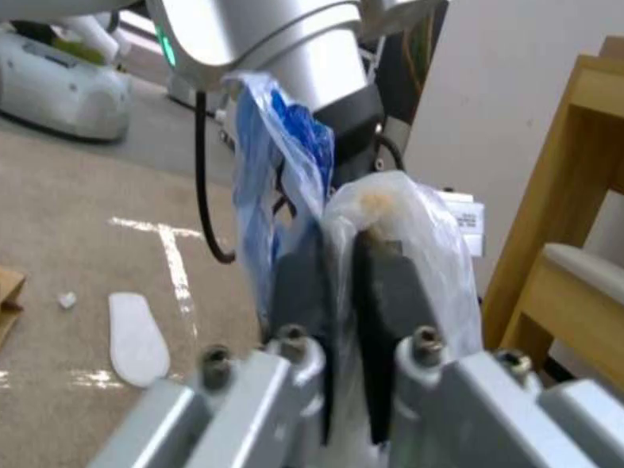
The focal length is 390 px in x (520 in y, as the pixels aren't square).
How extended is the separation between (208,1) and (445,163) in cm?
192.3

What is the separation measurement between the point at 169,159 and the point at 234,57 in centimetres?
183.6

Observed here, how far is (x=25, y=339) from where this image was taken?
27.75 inches

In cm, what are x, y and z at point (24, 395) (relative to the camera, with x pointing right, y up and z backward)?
(-47.5, -20.0, -62.3)

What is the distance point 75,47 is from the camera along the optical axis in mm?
1662

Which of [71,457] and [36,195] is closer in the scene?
[71,457]

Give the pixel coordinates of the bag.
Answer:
(284, 149)

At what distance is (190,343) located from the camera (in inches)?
33.25

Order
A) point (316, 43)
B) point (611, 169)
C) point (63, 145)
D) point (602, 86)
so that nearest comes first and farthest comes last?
point (316, 43) → point (602, 86) → point (611, 169) → point (63, 145)

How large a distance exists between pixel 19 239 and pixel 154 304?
1.187 feet

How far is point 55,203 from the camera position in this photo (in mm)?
1141

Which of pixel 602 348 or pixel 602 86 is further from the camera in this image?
pixel 602 86

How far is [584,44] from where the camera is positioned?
1446 millimetres

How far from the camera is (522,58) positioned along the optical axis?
1658 mm

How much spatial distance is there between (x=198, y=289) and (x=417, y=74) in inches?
82.21

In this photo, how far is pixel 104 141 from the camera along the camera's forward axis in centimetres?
175.1

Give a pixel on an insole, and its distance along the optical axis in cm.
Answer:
[136, 339], 79.9 cm

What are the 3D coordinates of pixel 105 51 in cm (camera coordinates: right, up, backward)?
(-89.3, 59.5, -168.4)

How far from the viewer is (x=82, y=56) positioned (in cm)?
166.9
